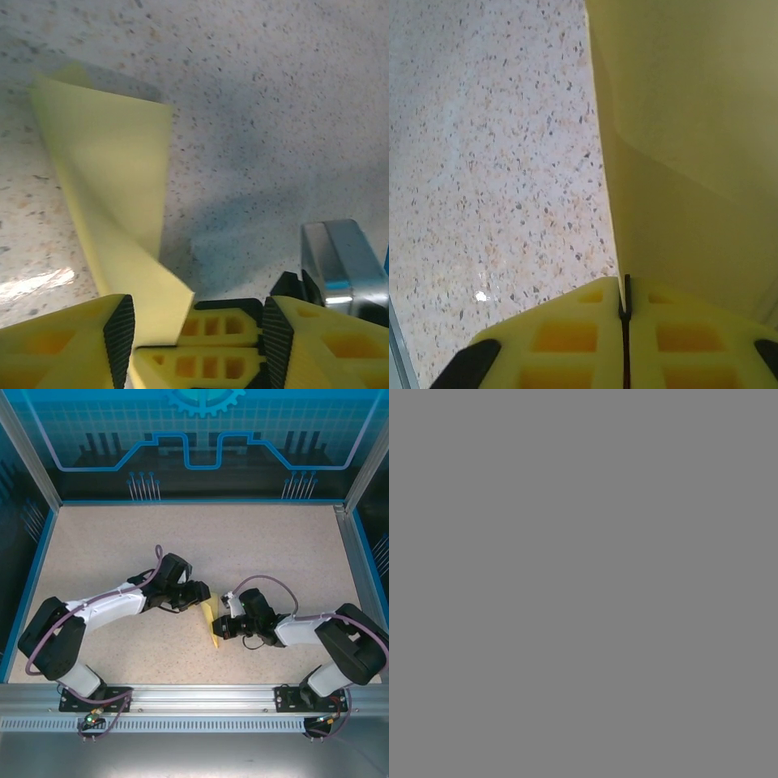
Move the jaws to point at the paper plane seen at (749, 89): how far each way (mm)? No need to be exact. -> right by 32; up by 42
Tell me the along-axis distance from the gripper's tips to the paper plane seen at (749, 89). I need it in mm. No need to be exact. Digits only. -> 32
